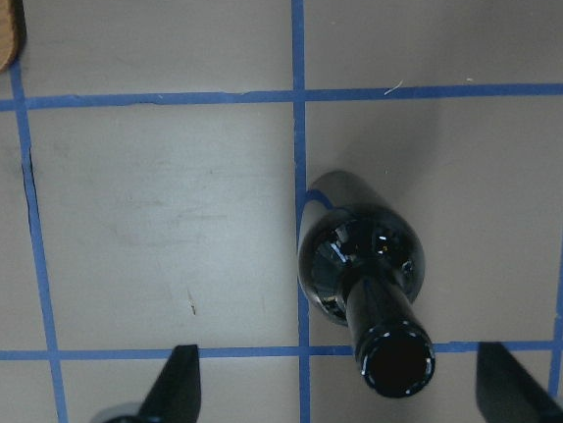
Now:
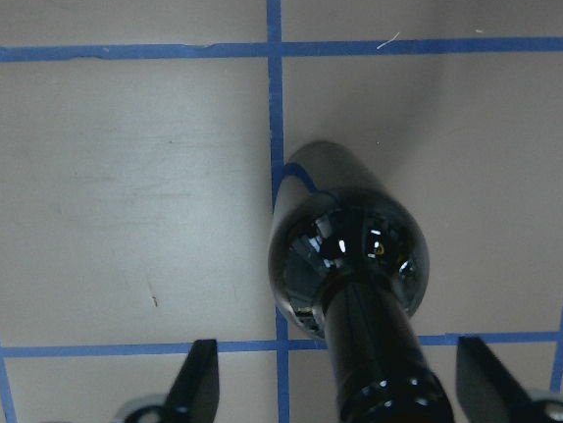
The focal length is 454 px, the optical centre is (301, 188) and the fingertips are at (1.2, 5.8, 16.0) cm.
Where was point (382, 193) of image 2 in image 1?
[387, 209]
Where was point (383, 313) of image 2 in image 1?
[388, 294]
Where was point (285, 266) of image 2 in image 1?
[313, 266]
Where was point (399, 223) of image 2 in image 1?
[401, 232]
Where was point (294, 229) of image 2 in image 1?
[318, 237]
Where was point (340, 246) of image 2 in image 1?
[355, 247]
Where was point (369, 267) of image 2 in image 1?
[377, 260]
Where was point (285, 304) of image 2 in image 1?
[314, 296]
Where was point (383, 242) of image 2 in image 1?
[388, 246]
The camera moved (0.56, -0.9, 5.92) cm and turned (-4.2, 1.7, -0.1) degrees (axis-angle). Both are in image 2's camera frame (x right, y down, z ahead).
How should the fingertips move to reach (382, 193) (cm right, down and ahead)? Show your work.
Match in image 1: (387, 209)
Lens distortion: small
Corrected for the turn = (387, 209) rotated by (4.2, -1.7, 0.1) degrees = (373, 176)
Shift in y = 176 - 193 = -17 px
Pixels from centre = 176 - 188 = -12 px
Depth = (focal length × move down - pixels from centre × move ahead) / shift = (454 × (-0.9) - (-12) × 5.92) / (-17) = (-408.6 - (-71.04)) / (-17) = -337.56 / (-17) = 19.9 cm
Right of the camera = (x - centre x) × depth / focal length = (382 - 301) × 19.9 / 454 = 3.6 cm
Down from the camera = (y - centre y) × depth / focal length = (193 - 188) × 19.9 / 454 = 0.2 cm
From the fingertips = (right, down, depth) - fingertips = (3.6, 0.2, 19.9) - (1.2, 5.8, 16.0) = (2.4, -5.6, 3.9) cm
If I closed now, would that point be between the fingertips? no
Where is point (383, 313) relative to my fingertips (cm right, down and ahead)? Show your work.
Match in image 1: (388, 294)
Lens distortion: small
Corrected for the turn = (388, 294) rotated by (4.2, -1.7, 0.1) degrees = (373, 259)
Shift in y = 259 - 313 = -54 px
Pixels from centre = 259 - 188 = 71 px
Depth = (focal length × move down - pixels from centre × move ahead) / shift = (454 × (-0.9) - 71 × 5.92) / (-54) = (-408.6 - 420.32) / (-54) = -828.92 / (-54) = 15.4 cm
Right of the camera = (x - centre x) × depth / focal length = (383 - 301) × 15.4 / 454 = 2.8 cm
Down from the camera = (y - centre y) × depth / focal length = (313 - 188) × 15.4 / 454 = 4.2 cm
From the fingertips = (right, down, depth) - fingertips = (2.8, 4.2, 15.4) - (1.2, 5.8, 16.0) = (1.6, -1.6, -0.6) cm
If I closed now, would that point be between the fingertips? maybe
